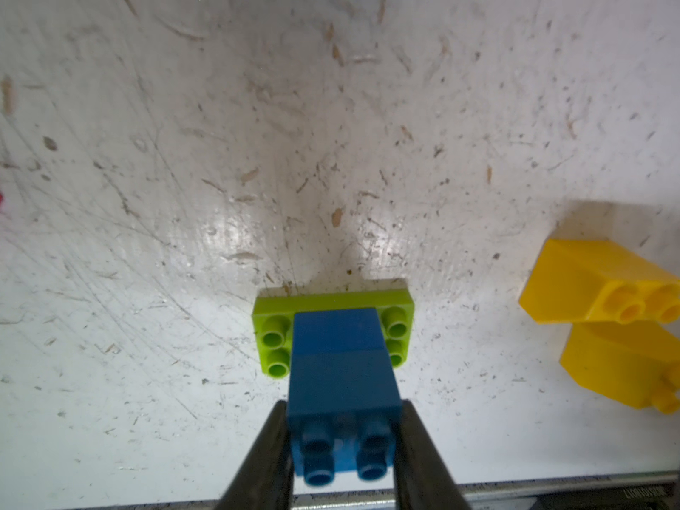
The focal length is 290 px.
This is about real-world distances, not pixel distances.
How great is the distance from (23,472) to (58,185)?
0.543 feet

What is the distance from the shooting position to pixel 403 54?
79 millimetres

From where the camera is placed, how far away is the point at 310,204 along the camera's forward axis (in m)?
0.10

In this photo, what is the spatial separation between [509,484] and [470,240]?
22.4 centimetres

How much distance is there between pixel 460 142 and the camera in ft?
0.30

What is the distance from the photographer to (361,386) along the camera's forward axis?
0.08 meters

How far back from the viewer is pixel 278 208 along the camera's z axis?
96mm

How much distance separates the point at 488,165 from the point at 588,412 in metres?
0.19

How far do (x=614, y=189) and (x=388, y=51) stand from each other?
9.8 cm

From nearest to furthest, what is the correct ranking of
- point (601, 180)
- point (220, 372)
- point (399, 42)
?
1. point (399, 42)
2. point (601, 180)
3. point (220, 372)

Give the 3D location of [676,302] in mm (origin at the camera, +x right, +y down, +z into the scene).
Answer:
(111, 15, 92)

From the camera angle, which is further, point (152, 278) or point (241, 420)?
point (241, 420)

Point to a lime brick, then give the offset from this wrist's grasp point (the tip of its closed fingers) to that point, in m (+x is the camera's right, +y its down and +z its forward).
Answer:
[272,340], offset (-0.027, -0.019, 0.016)

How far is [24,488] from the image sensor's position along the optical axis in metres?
0.16

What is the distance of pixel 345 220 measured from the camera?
0.331 ft

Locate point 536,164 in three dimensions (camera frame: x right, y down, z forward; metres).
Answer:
(0.068, -0.029, 0.097)

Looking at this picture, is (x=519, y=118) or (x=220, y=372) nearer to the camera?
(x=519, y=118)

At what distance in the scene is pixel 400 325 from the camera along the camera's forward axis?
117 millimetres
